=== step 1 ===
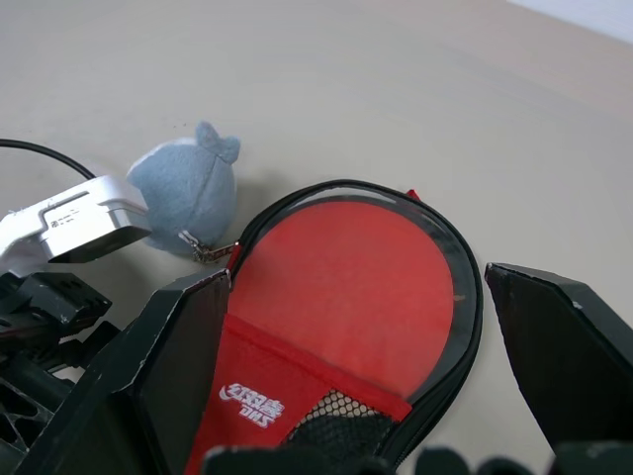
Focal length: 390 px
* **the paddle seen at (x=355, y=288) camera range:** 264 mm.
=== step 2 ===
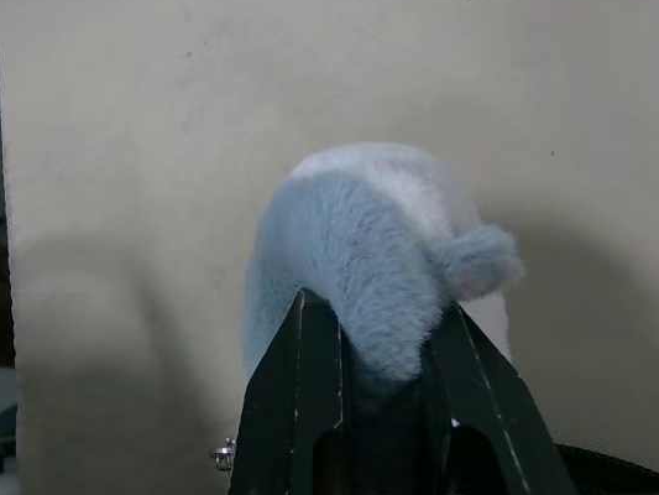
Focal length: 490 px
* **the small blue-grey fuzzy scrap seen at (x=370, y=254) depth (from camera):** 71 mm.
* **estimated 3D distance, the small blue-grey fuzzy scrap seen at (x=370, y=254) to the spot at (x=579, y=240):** 88 mm.
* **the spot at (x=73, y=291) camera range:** 188 mm.
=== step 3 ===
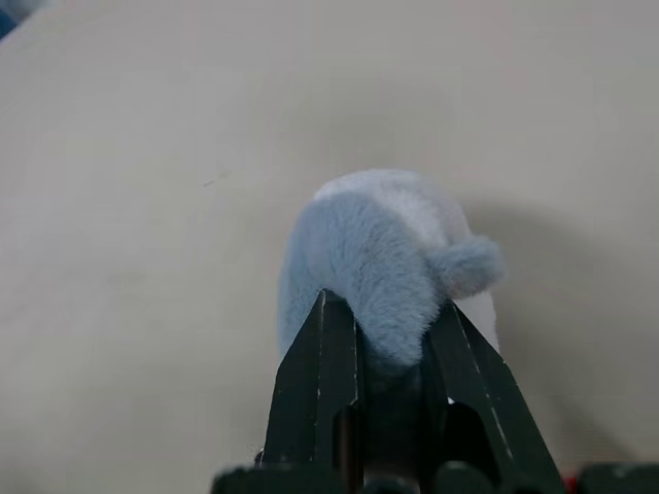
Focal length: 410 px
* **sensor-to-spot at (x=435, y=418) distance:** 62 mm.
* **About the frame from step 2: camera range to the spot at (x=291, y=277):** 87 mm.
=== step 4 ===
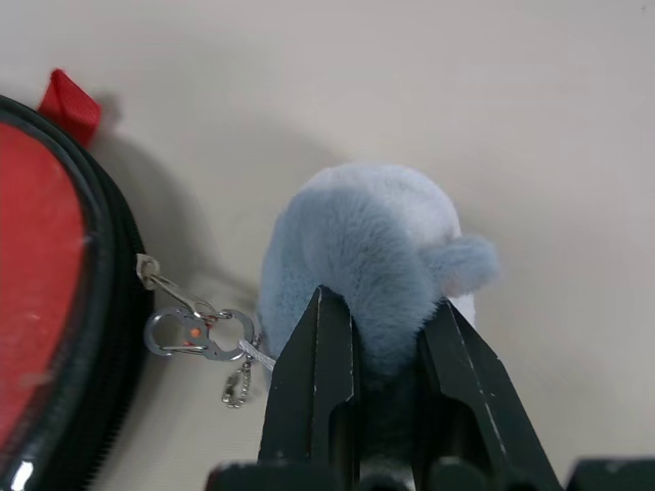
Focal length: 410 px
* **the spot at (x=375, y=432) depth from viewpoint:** 70 mm.
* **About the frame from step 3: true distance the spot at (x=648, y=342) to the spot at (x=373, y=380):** 94 mm.
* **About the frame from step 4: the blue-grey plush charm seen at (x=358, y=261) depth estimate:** 74 mm.
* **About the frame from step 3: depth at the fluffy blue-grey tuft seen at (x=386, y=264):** 72 mm.
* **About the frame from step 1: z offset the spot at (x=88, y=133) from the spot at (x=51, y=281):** 157 mm.
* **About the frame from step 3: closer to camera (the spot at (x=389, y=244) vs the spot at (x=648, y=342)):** The spot at (x=389, y=244).
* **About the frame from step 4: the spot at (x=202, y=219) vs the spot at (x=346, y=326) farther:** The spot at (x=202, y=219).
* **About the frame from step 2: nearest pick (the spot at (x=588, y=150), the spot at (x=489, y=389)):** The spot at (x=489, y=389).
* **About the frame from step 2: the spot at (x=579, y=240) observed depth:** 134 mm.
